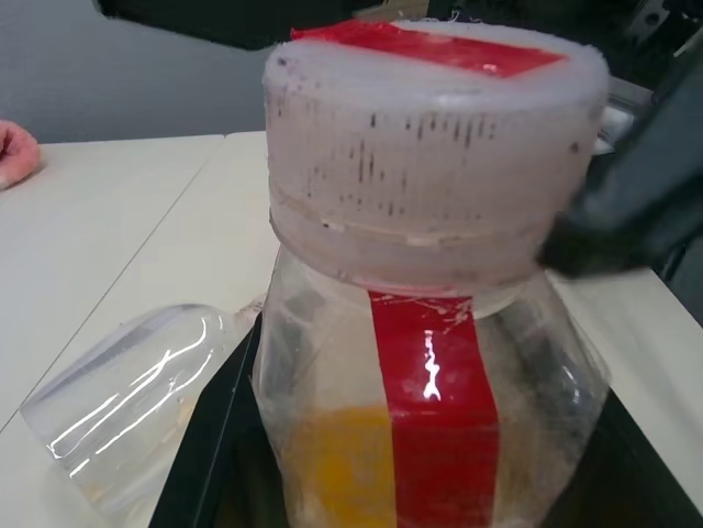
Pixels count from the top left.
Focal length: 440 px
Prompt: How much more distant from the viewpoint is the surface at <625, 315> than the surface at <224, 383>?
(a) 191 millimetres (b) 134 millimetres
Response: a

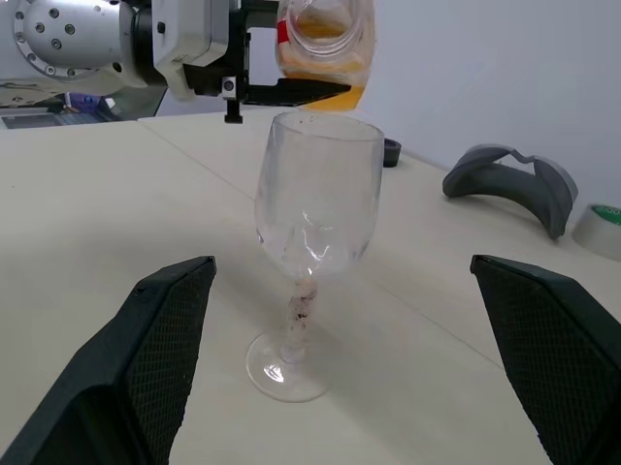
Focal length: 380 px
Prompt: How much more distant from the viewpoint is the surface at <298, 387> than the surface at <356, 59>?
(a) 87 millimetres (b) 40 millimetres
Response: b

